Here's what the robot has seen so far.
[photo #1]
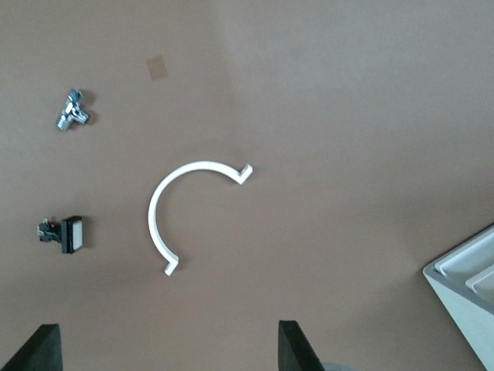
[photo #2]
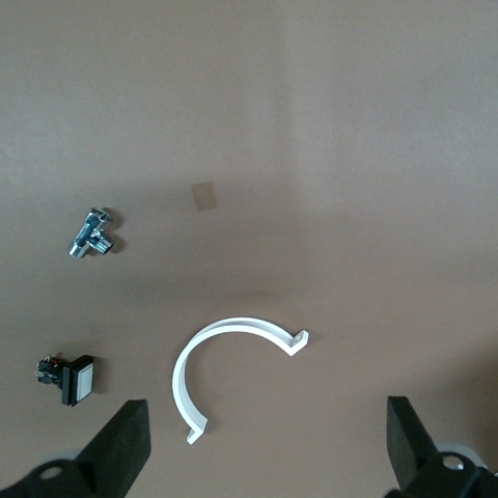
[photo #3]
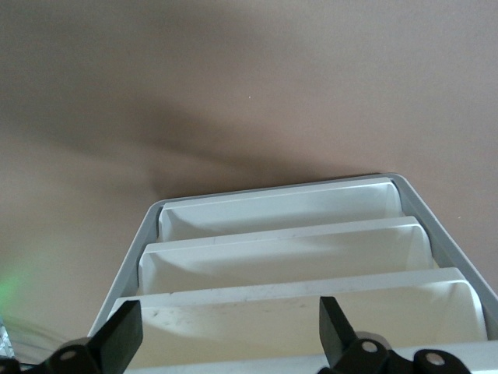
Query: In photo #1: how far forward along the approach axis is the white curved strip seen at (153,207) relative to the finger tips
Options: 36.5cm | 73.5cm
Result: 36.5cm
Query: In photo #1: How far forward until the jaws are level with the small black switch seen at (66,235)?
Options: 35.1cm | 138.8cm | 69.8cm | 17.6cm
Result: 35.1cm
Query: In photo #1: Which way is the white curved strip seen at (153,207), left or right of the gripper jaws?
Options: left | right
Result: left
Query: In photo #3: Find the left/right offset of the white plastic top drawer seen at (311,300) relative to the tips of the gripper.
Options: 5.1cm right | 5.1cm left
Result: 5.1cm right
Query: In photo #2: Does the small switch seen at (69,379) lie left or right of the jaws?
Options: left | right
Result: left
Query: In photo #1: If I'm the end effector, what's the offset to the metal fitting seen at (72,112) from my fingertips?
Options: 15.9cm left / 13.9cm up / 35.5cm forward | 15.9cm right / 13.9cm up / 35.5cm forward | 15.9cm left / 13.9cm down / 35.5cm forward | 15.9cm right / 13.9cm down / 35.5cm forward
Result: 15.9cm left / 13.9cm up / 35.5cm forward
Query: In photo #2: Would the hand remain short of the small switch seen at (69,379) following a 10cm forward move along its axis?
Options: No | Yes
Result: Yes
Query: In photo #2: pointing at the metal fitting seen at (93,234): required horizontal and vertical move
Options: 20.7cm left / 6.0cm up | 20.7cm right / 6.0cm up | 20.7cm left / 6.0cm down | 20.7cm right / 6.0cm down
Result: 20.7cm left / 6.0cm up
